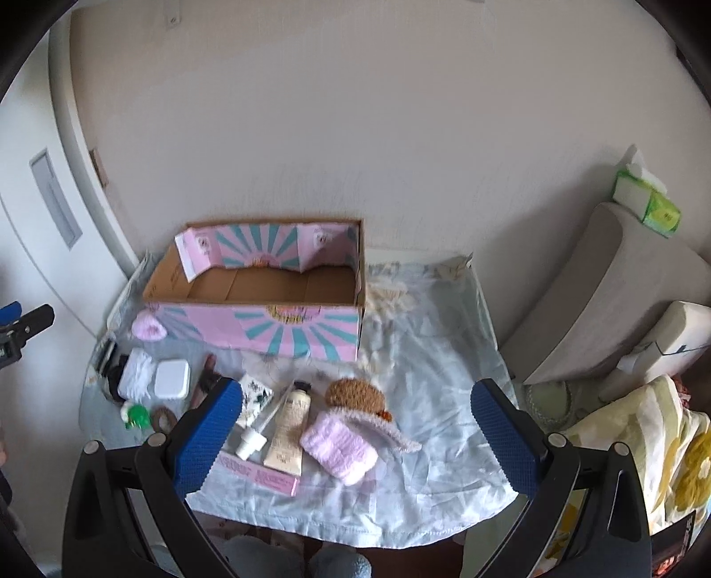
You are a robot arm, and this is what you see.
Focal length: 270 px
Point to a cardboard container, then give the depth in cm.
column 285, row 323, 29.8 cm
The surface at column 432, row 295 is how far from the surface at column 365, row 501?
30.3 cm.
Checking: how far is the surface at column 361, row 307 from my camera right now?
28.0 cm.
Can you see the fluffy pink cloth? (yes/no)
Yes.
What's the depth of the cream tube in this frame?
26.4 cm.
